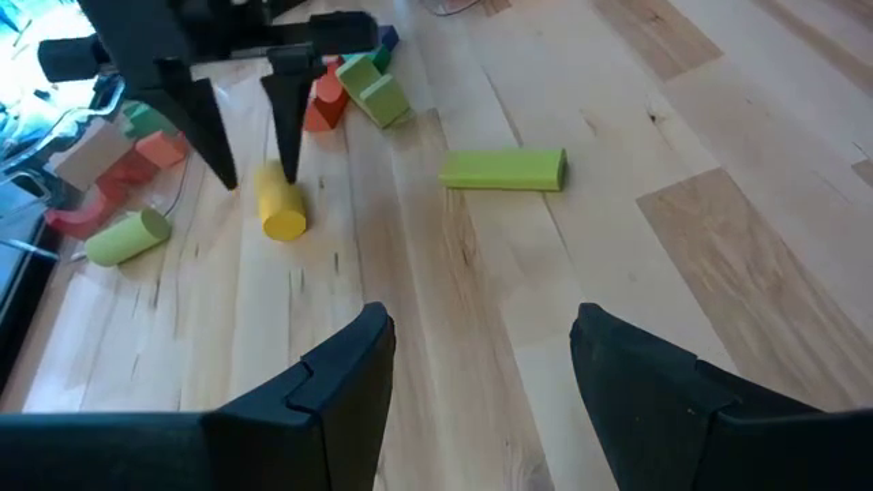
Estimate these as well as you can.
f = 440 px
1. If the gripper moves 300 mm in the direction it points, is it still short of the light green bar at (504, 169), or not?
No.
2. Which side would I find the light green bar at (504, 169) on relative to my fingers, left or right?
right
